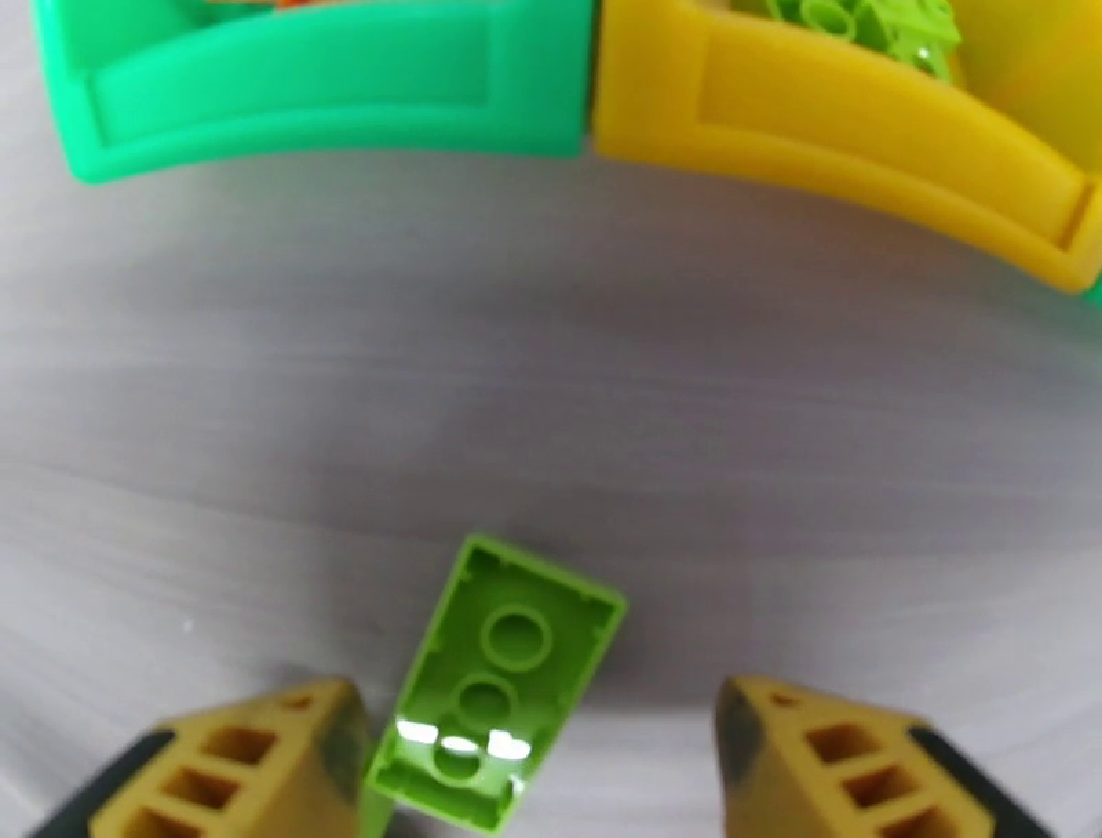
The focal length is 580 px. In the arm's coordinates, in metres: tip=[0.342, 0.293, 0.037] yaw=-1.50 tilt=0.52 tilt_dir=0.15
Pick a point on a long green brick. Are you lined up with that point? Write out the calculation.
Long green brick: at (522, 630)
Where the gripper would land: (561, 677)
Gap right in the picture ≈ -0.007 m
Gap up in the picture ≈ 0.010 m
Picture right, in the arm's axes = (cos(yaw), sin(yaw)) = (cos(-1.50), sin(-1.50)) = (0.071, -0.997)
Picture up, in the arm's axes = (-sin(yaw), cos(yaw)) = (0.997, 0.071)
Move = gap right × picture right + gap up × picture up = -0.007 × (0.071, -0.997) + 0.010 × (0.997, 0.071) = (0.009, 0.008) m
New position = tip + move = (0.342, 0.293) + (0.009, 0.008) = (0.351, 0.301) m
Length of the move = √(0.009² + 0.008²) = 0.012 m
Lined up (within 0.02 m)? 0.012 < 0.02, so yes
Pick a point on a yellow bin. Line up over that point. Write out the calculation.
Yellow bin: at (989, 159)
Where the gripper would land: (561, 677)
Gap right in the picture ≈ 0.080 m
Gap up in the picture ≈ 0.095 m
Picture right, in the arm's axes = (cos(yaw), sin(yaw)) = (cos(-1.50), sin(-1.50)) = (0.071, -0.997)
Picture up, in the arm's axes = (-sin(yaw), cos(yaw)) = (0.997, 0.071)
Move = gap right × picture right + gap up × picture up = 0.080 × (0.071, -0.997) + 0.095 × (0.997, 0.071) = (0.100, -0.073) m
New position = tip + move = (0.342, 0.293) + (0.100, -0.073) = (0.442, 0.220) m
Length of the move = √(0.100² + (-0.073)²) = 0.124 m
Lined up already (within 0.02 m)? 0.124 ≥ 0.02, so no
